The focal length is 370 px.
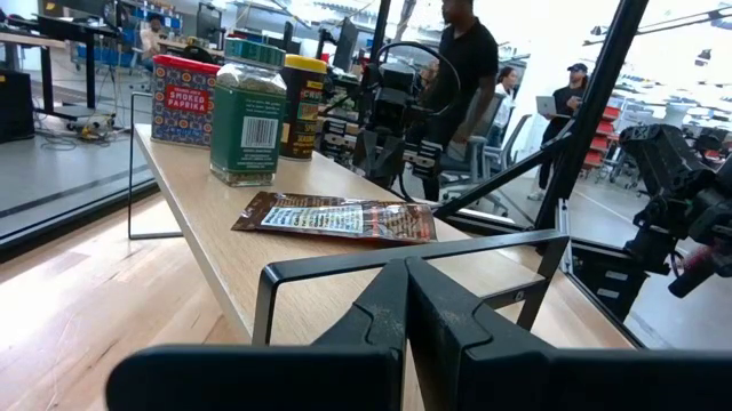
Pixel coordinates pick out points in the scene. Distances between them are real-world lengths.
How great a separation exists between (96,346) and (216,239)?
0.20 m

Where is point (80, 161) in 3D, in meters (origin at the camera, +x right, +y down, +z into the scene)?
(-2.332, -0.383, 2.970)

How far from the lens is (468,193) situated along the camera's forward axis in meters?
0.77

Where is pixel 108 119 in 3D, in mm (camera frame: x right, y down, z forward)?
(-2826, -973, 3982)

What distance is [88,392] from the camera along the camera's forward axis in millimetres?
262

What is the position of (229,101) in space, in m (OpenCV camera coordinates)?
(-0.104, -0.081, 0.277)

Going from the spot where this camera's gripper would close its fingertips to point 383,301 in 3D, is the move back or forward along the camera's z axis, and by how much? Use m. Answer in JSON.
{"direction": "back", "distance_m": 0.035}

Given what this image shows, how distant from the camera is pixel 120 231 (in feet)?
1.57

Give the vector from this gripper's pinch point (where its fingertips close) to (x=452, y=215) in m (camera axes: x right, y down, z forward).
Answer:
(0.171, -0.005, 0.691)

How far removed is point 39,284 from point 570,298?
66.4cm

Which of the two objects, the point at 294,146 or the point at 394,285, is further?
the point at 294,146

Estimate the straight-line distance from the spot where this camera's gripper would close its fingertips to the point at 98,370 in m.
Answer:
0.29

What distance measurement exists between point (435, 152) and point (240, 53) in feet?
1.16

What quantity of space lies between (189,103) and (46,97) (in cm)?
444.0

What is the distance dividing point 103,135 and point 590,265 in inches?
174.53

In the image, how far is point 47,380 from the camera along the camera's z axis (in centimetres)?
26.4

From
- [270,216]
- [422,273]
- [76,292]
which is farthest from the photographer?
[76,292]

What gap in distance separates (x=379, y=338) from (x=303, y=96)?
36.7cm

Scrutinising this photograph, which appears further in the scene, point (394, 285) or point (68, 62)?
point (68, 62)

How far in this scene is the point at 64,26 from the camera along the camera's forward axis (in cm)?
350.8

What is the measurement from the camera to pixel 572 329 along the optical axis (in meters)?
0.48

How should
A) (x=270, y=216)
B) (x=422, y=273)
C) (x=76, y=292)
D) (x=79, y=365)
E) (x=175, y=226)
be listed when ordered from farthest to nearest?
(x=175, y=226), (x=76, y=292), (x=79, y=365), (x=270, y=216), (x=422, y=273)

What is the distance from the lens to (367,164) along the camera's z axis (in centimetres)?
50.6

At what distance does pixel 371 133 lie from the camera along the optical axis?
52.9 cm

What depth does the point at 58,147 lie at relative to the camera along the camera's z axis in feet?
10.45

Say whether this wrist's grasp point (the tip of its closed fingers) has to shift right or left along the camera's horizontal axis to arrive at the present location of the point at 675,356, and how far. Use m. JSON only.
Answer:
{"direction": "right", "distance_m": 0.018}

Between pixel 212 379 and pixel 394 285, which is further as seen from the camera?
pixel 394 285
